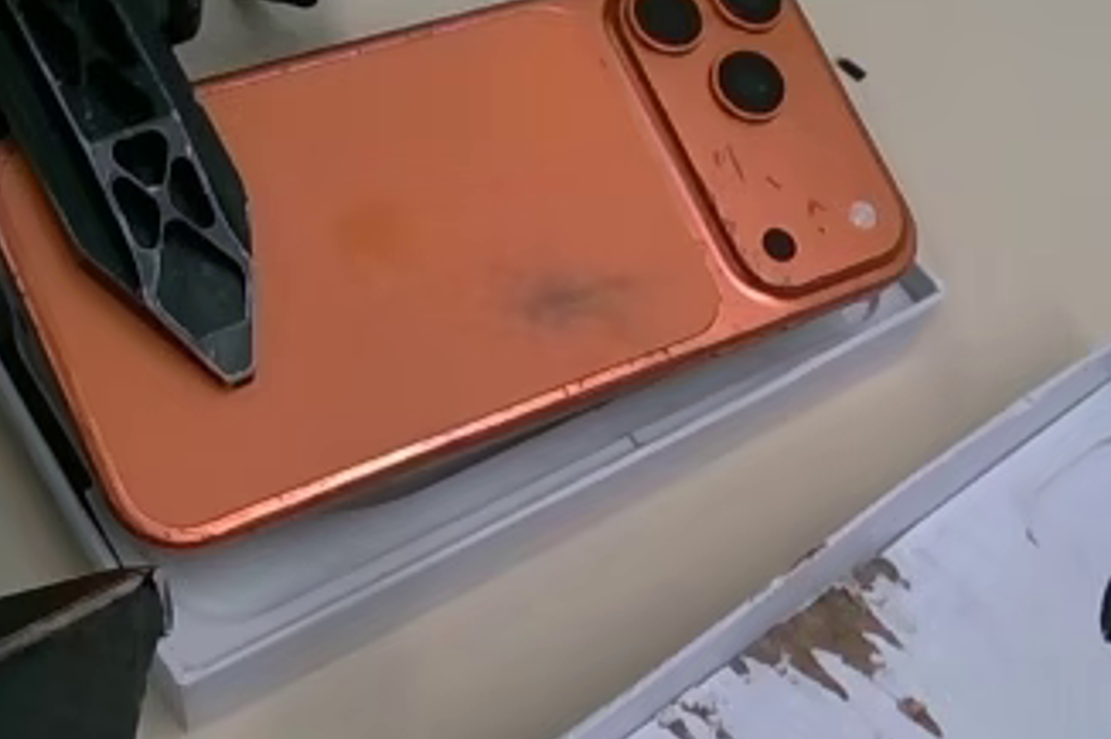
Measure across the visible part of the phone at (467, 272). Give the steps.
Actual size ≈ 8.1 cm
Endpoints: (385, 35), (521, 428)
Apparent size = √((521 - 385)² + (428 - 35)²) = 416 px
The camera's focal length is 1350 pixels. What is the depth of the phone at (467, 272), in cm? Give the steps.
Depth = focal length × actual size / apparent size = 1350 × 8.1 / 416 = 26.3 cm
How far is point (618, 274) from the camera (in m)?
0.260
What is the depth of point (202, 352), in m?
0.225
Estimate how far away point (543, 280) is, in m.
0.255
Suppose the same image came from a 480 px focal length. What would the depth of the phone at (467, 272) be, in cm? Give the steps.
Depth = focal length × actual size / apparent size = 480 × 8.1 / 416 = 9.3 cm
